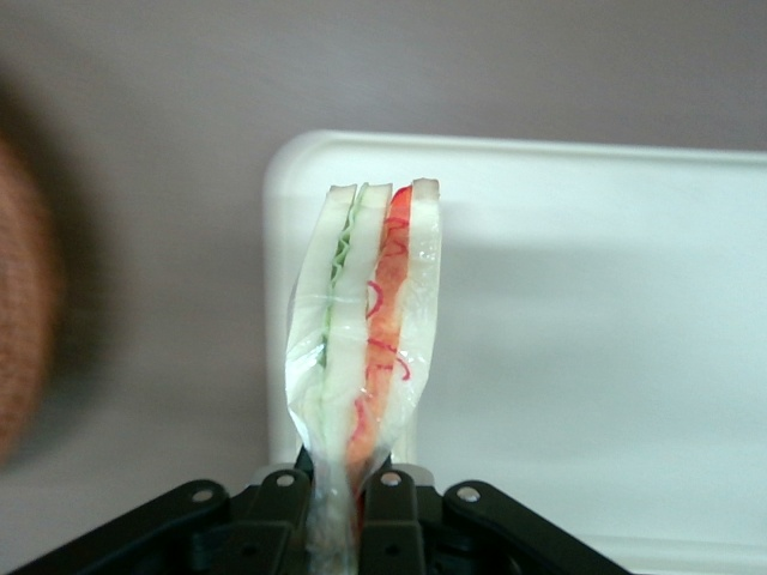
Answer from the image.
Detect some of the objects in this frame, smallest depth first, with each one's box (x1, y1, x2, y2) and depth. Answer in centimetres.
- brown woven basket: [0, 140, 58, 464]; 21.3 cm
- white plastic tray: [265, 132, 767, 575]; 27.7 cm

